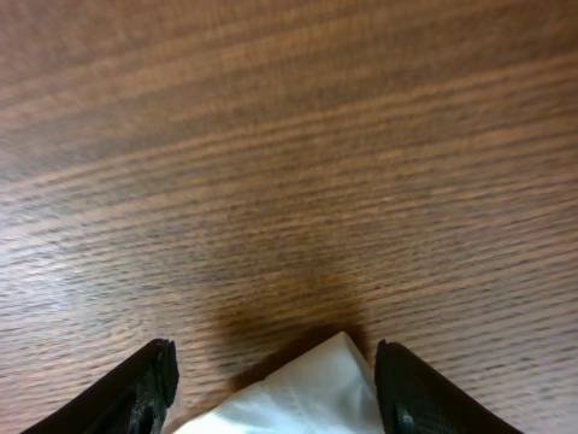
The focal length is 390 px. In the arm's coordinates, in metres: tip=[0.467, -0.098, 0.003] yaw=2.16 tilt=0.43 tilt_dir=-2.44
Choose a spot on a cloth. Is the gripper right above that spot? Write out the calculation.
Cloth: pixel (316, 398)
Going straight down, the gripper lands at: (277, 344)
Error right in the image ≈ 0.011 m
Error up in the image ≈ -0.011 m
Image right, in the arm's axes = (cos(yaw), sin(yaw)) = (cos(2.16), sin(2.16)) = (-0.556, 0.831)
Image up, in the arm's axes = (-sin(yaw), cos(yaw)) = (-0.831, -0.556)
Move = error right · image right + error up · image up = 0.011 · (-0.556, 0.831) + (-0.011) · (-0.831, -0.556) = (0.003, 0.015) m
Goal = tip + move = (0.467, -0.098) + (0.003, 0.015) = (0.470, -0.083) m
Length of the move = √(0.003² + 0.015²) = 0.015 m
Lined up (within 0.02 m)? 0.015 < 0.02, so yes
